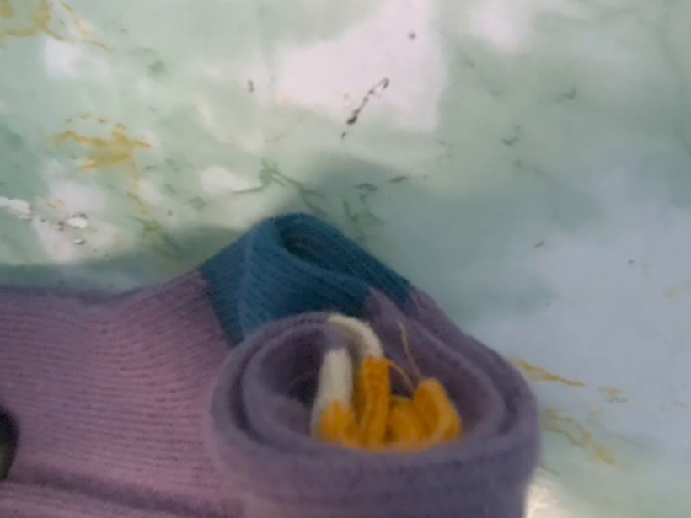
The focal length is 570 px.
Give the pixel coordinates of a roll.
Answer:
(376,463)

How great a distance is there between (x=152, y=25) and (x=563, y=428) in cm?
12.3

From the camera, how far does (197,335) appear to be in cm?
12.5

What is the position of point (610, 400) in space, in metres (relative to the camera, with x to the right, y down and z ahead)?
(0.057, 0.028, 0.117)

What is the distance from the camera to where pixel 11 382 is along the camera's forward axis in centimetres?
14.4

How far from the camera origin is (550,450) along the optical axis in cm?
12.1

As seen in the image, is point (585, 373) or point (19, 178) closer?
point (585, 373)

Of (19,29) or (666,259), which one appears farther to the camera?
(19,29)

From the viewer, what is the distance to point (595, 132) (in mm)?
110

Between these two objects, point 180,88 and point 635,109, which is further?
point 180,88

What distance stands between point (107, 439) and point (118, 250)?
42 millimetres

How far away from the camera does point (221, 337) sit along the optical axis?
0.407ft

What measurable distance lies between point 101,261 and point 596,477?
12.3 centimetres

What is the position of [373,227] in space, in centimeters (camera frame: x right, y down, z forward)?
(0.7, -0.6, 12.4)

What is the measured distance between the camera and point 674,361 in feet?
0.371

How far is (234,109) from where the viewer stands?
0.418ft

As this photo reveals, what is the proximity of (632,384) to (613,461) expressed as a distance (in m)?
0.017

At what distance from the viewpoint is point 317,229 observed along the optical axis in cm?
12.1
